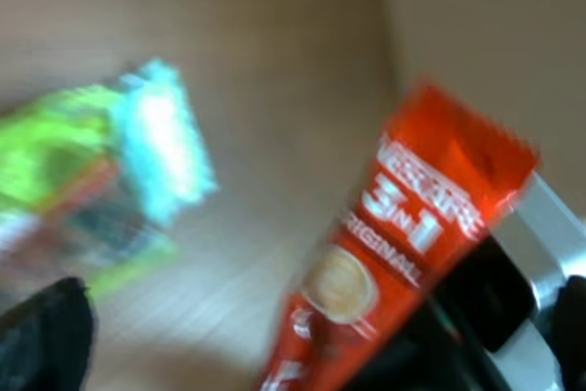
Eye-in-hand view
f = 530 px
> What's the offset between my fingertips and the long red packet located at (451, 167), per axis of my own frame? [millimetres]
Right: 31 mm; up: 6 mm; forward: 38 mm
